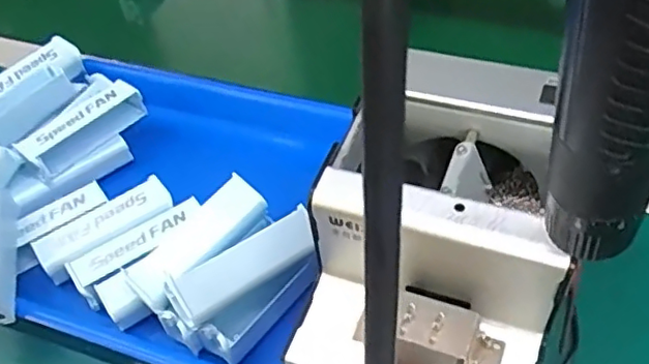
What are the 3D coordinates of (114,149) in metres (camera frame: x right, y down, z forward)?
(-0.172, -0.026, 0.520)

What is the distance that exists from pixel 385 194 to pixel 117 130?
0.454 metres

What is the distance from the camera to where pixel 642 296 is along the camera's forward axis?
1.325 feet

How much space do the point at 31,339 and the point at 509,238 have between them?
320 millimetres

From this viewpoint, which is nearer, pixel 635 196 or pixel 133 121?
pixel 635 196

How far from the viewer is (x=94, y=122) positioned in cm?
50.1

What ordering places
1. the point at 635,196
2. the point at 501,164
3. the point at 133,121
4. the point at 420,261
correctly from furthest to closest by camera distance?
the point at 133,121, the point at 501,164, the point at 420,261, the point at 635,196

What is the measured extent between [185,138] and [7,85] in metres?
0.154

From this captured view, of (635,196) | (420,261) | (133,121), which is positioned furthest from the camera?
(133,121)

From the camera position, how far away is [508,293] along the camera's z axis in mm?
314

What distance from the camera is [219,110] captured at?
582 millimetres

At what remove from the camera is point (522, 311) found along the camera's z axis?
0.316 m

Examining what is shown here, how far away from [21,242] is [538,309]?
362 millimetres

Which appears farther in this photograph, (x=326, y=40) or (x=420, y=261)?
(x=326, y=40)

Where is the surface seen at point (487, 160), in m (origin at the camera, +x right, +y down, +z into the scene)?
(0.096, -0.012, 0.368)

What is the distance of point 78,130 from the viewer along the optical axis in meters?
0.499

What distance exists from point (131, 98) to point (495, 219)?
349 mm

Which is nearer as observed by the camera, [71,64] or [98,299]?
[98,299]

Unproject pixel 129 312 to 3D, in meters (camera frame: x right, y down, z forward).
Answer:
(-0.129, 0.088, 0.413)

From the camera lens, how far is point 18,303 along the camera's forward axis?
16.40 inches

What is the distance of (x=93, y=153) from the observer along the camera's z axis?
510mm

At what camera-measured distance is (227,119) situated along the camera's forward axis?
0.593m

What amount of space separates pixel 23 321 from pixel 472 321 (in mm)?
297
